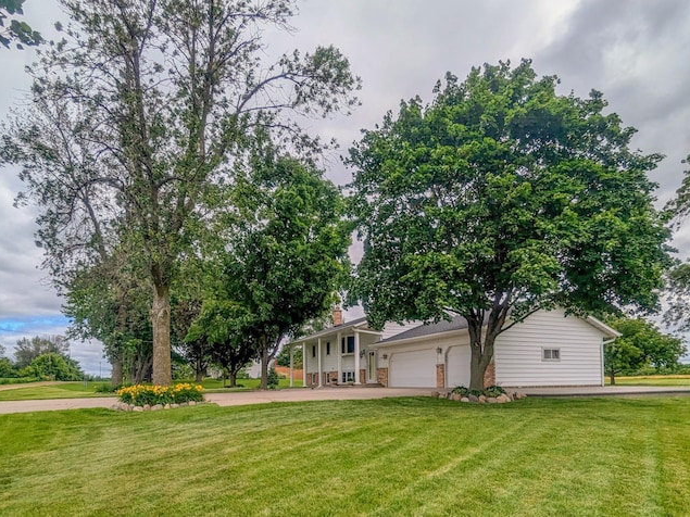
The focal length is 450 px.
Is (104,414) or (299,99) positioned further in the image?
(299,99)

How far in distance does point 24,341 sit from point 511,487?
84.5m

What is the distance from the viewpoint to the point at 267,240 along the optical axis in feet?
64.9

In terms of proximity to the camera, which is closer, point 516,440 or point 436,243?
point 516,440

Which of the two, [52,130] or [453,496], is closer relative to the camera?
[453,496]

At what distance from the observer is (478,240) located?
37.3 feet

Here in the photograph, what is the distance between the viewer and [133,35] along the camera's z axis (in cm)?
1304

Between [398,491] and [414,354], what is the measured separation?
17246mm

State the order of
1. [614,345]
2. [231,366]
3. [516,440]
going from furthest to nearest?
1. [231,366]
2. [614,345]
3. [516,440]

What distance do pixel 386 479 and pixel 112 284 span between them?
13.7m

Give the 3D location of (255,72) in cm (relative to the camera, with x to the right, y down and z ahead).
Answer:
(-291, -608, 1479)

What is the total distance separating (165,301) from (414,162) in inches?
336

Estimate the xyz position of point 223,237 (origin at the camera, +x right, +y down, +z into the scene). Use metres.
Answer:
(-3.67, -0.64, 13.67)

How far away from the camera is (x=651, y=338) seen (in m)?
25.0

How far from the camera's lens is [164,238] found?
512 inches

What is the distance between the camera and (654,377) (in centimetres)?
3198

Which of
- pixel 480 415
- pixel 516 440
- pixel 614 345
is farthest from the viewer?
pixel 614 345

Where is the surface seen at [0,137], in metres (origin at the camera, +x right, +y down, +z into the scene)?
(-10.42, -3.67, 13.71)

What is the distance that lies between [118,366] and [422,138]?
70.2ft

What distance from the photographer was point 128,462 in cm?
577

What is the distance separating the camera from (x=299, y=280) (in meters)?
19.8

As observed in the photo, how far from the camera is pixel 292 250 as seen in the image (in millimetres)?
19903

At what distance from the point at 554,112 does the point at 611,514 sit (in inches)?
393
